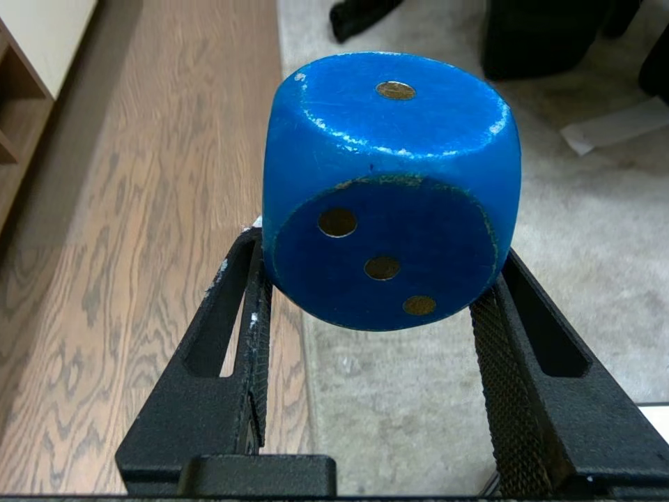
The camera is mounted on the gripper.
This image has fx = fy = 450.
The nearer to the camera, of the point at [644, 267] and the point at [620, 118], is the point at [644, 267].
The vector from the point at [620, 118] to the point at [640, 375] has a length of 0.574m.
Between the point at [622, 56] and the point at [555, 157], the lens is nearest to the point at [555, 157].
